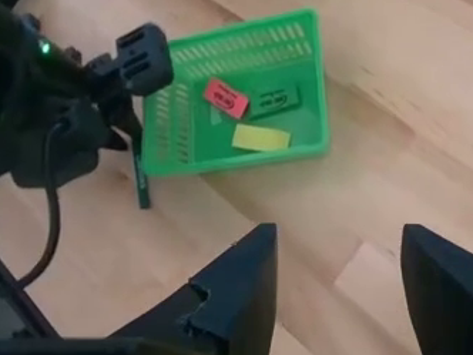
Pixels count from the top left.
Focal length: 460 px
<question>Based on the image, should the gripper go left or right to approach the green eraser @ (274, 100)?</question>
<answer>Left.</answer>
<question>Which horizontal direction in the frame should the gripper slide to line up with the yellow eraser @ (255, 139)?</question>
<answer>Left.</answer>
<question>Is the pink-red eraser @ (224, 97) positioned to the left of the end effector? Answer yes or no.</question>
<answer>Yes.</answer>
